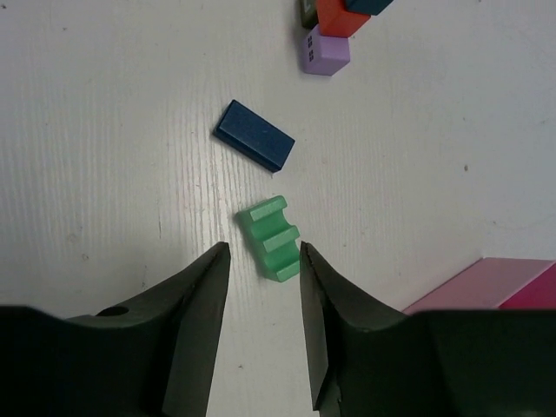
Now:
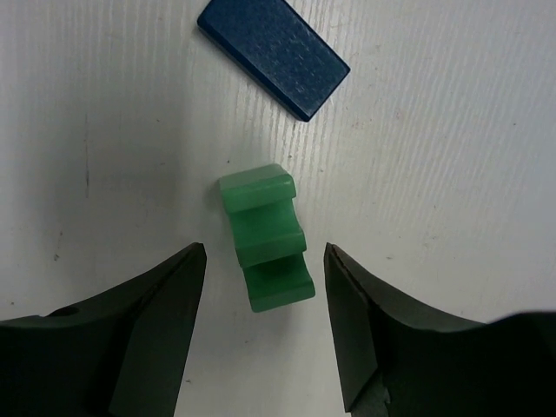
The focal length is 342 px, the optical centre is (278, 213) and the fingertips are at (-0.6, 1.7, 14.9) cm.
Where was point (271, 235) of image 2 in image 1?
[277, 231]
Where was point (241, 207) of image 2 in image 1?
[257, 217]
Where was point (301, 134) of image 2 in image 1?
[276, 181]
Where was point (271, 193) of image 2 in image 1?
[272, 206]
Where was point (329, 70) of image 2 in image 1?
[285, 142]
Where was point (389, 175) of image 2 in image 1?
[329, 195]
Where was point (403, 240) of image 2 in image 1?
[349, 232]
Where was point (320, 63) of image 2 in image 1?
[279, 140]
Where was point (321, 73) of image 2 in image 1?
[281, 144]
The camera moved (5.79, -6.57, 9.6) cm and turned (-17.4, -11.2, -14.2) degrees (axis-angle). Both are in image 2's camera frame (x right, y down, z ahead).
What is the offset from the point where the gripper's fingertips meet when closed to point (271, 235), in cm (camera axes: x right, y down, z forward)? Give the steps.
Same point in image 1: (277, 231)
Lens distortion: small
Corrected for the turn = (277, 231) rotated by (17.4, 11.2, 14.2) degrees = (354, 133)
Disparity in y = 133 - 235 = -102 px
Pixels from centre = 133 - 213 = -80 px
Depth = (focal length * move down - pixels from centre * move ahead) / disparity = (342 * (-6.57) - (-80) * 9.6) / (-102) = (-2246.94 - (-768)) / (-102) = -1478.94 / (-102) = 14.5 cm
Right of the camera = (x - centre x) * depth / focal length = (271 - 278) * 14.5 / 342 = -0.3 cm
Down from the camera = (y - centre y) * depth / focal length = (235 - 213) * 14.5 / 342 = 0.9 cm
Offset = (right, down, depth) - fingertips = (-0.3, 0.9, 14.5) - (-0.6, 1.7, 14.9) = (0.3, -0.8, -0.4) cm
Between the fingers? yes
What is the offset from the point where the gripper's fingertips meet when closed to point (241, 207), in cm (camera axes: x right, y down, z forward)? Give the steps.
Same point in image 1: (257, 217)
Lens distortion: small
Corrected for the turn = (257, 217) rotated by (17.4, 11.2, 14.2) degrees = (338, 114)
Disparity in x = 338 - 241 = 97 px
Pixels from centre = 338 - 278 = 60 px
Depth = (focal length * move right - pixels from centre * move ahead) / disparity = (342 * 5.79 - 60 * 9.6) / 97 = (1980.18 - 576) / 97 = 1404.18 / 97 = 14.5 cm
Right of the camera = (x - centre x) * depth / focal length = (241 - 278) * 14.5 / 342 = -1.6 cm
Down from the camera = (y - centre y) * depth / focal length = (207 - 213) * 14.5 / 342 = -0.3 cm
Offset = (right, down, depth) - fingertips = (-1.6, -0.3, 14.5) - (-0.6, 1.7, 14.9) = (-1.0, -2.0, -0.4) cm
Between the fingers? maybe
